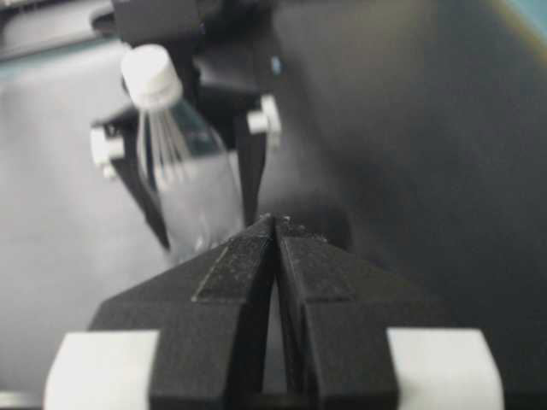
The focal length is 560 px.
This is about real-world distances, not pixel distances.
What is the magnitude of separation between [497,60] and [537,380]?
15.00 inches

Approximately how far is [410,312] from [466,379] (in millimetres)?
15

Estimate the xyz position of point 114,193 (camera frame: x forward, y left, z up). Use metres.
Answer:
(0.569, 0.160, 0.020)

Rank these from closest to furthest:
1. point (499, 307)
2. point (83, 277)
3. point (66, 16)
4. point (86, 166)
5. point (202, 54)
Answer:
point (499, 307) < point (83, 277) < point (86, 166) < point (202, 54) < point (66, 16)

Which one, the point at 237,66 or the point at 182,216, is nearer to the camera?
the point at 182,216

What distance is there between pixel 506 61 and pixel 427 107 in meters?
0.116

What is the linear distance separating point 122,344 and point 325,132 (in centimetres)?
52.3

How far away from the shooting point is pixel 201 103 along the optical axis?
1.430ft

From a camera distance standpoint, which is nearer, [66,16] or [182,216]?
[182,216]

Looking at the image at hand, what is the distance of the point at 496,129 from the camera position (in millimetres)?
549

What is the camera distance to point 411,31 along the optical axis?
68.5cm

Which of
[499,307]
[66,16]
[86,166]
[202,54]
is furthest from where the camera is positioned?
[66,16]

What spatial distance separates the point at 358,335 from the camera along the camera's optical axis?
79mm

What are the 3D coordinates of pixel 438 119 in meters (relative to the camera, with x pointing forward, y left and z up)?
(0.572, -0.173, 0.097)

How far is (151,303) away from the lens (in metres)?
0.087

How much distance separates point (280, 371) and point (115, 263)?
189 millimetres

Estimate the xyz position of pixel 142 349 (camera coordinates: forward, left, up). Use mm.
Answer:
(77, 18, -19)

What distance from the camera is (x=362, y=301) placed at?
3.50 inches

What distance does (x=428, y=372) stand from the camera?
0.253ft

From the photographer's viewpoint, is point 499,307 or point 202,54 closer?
point 499,307

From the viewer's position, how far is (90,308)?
47.9 cm

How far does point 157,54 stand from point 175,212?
124 mm

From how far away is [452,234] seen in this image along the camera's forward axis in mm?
474
